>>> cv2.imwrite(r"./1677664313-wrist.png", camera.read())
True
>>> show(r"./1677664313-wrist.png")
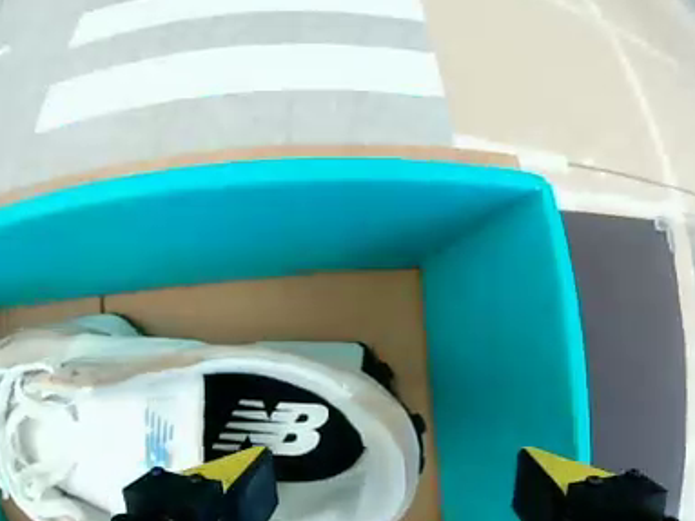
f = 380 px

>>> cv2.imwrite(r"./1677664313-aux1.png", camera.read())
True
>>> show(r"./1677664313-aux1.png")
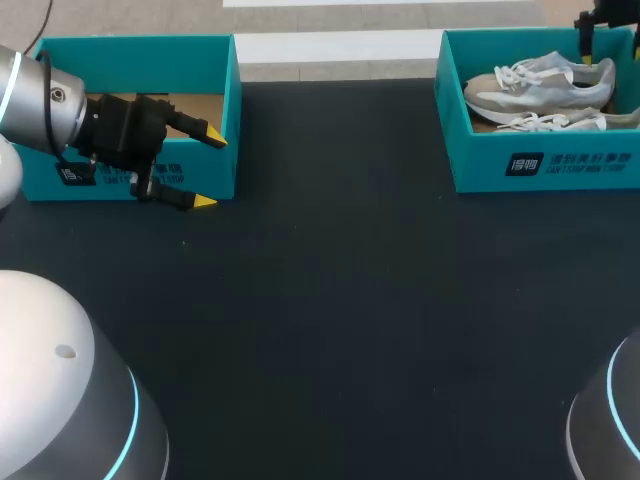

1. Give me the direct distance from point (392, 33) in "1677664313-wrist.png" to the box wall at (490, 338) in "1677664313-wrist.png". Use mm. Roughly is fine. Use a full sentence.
The actual distance between point (392, 33) in "1677664313-wrist.png" and the box wall at (490, 338) in "1677664313-wrist.png" is close to 1365 mm.
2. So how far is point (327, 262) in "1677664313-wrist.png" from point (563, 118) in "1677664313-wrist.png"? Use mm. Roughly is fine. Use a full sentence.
The actual distance between point (327, 262) in "1677664313-wrist.png" and point (563, 118) in "1677664313-wrist.png" is close to 1564 mm.
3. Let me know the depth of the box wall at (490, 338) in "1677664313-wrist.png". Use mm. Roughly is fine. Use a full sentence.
From the lens, the box wall at (490, 338) in "1677664313-wrist.png" is about 161 mm away.
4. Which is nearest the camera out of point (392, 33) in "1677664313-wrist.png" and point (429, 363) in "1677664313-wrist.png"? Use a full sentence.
Between point (392, 33) in "1677664313-wrist.png" and point (429, 363) in "1677664313-wrist.png", the one closer to the camera is point (429, 363) in "1677664313-wrist.png".
